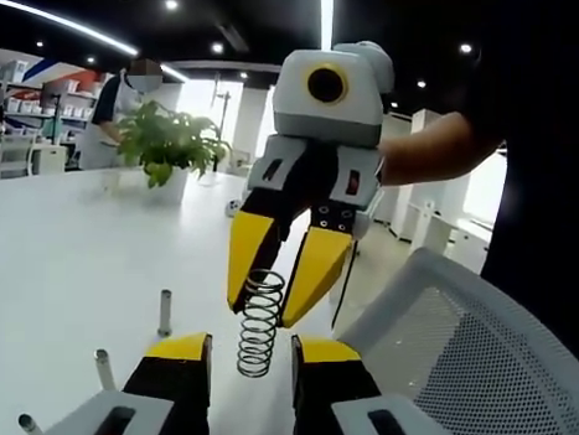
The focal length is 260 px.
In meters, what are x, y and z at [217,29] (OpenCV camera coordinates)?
(-1.075, -3.088, 3.351)

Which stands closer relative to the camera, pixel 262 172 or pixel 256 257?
pixel 256 257

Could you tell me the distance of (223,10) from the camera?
281.5 cm

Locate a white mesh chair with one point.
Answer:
(449, 377)

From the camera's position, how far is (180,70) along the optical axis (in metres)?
4.772

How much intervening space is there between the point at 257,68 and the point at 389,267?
4248 millimetres

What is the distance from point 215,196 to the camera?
3.565 feet

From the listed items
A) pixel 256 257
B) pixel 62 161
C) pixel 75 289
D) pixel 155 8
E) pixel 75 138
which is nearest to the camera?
pixel 256 257

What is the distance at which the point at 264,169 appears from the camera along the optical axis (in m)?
0.161

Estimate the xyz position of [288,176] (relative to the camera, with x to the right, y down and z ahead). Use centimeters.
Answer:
(-0.1, -2.5, 15.7)

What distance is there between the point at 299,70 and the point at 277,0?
11.885 feet

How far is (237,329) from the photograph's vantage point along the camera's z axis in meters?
0.301

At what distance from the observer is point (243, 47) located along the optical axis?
3956 millimetres

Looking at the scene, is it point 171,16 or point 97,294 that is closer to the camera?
point 97,294

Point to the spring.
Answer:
(260, 329)

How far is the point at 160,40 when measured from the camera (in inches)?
141.77

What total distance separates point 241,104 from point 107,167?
14.217 feet

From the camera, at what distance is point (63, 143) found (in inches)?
125.61

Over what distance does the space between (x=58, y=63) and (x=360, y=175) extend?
580.7cm
